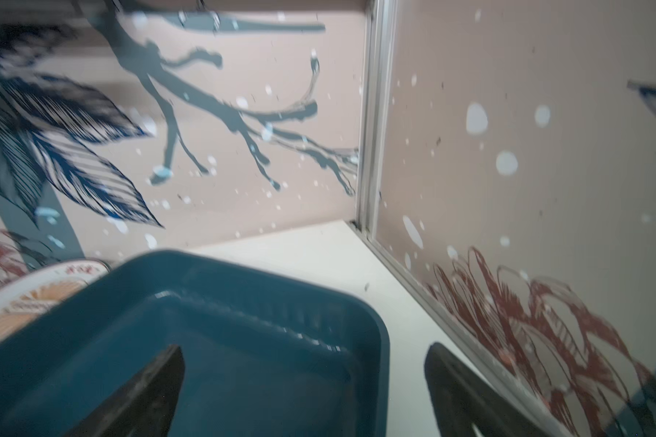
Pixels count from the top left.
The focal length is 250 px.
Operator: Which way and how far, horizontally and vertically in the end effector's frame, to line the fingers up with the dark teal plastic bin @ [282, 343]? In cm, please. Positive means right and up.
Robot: -2.4, -17.9
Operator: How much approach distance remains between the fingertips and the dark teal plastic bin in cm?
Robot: 14.0
